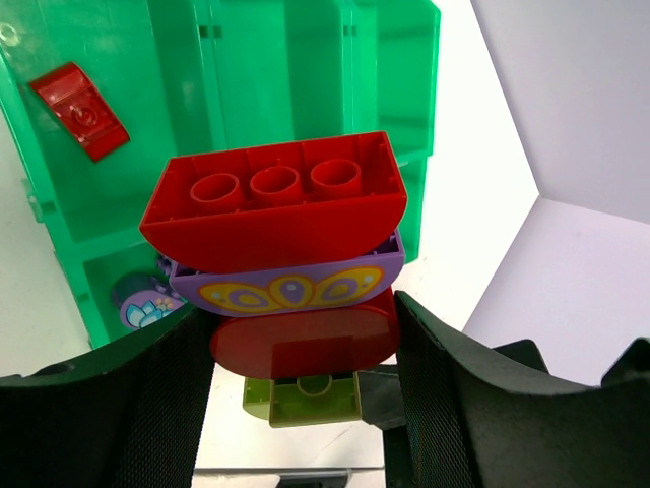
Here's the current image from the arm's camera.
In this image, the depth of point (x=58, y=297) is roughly 32 cm.
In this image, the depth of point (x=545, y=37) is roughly 52 cm.
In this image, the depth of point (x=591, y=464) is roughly 4 cm.
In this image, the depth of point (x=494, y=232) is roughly 80 cm.
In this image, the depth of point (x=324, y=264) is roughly 10 cm.
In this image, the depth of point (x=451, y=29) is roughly 51 cm.
